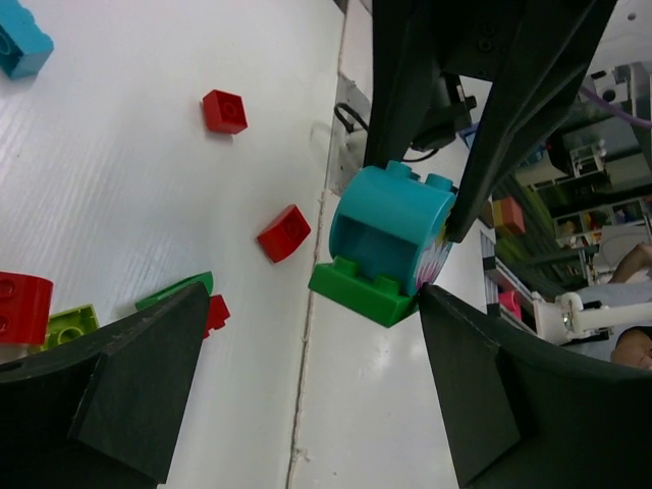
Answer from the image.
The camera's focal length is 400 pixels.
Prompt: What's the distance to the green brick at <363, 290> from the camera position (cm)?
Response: 12.9 cm

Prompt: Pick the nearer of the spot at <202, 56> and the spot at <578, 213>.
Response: the spot at <202, 56>

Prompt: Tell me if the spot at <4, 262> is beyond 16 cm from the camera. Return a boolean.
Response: true

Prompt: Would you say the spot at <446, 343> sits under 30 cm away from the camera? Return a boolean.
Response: true

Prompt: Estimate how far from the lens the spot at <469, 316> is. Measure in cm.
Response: 10.8 cm

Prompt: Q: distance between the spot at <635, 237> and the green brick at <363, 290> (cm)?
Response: 393.5 cm

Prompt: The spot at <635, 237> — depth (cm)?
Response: 319.9 cm

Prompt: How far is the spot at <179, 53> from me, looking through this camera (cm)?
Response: 36.0 cm

